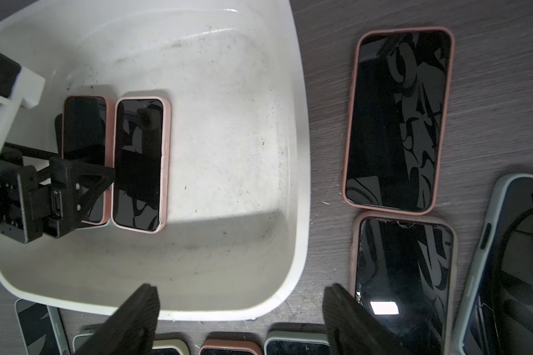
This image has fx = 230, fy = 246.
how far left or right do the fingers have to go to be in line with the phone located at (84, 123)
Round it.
The TCP must translate sideways to align with the phone located at (84, 123), by 21 centimeters left.
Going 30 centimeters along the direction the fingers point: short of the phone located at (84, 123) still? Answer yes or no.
No.
